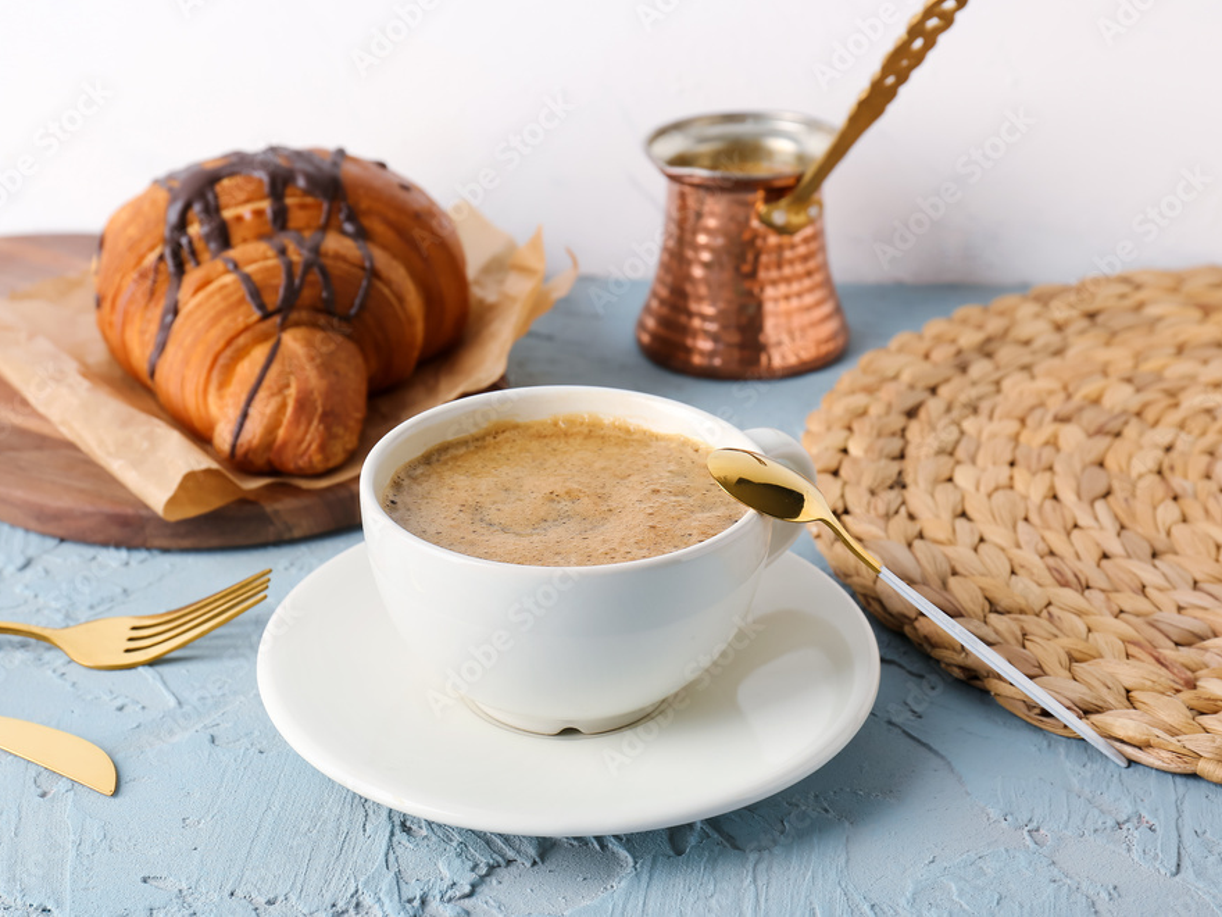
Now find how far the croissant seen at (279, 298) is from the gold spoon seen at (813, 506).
22.8 centimeters

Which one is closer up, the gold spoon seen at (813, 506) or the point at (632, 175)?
The gold spoon seen at (813, 506)

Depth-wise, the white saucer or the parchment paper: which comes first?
The white saucer

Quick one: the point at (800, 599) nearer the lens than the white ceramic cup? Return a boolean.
False

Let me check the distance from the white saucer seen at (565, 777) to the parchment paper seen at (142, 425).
23.3 centimeters

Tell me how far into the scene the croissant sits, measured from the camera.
59.1 centimeters

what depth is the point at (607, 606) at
40.2 centimeters

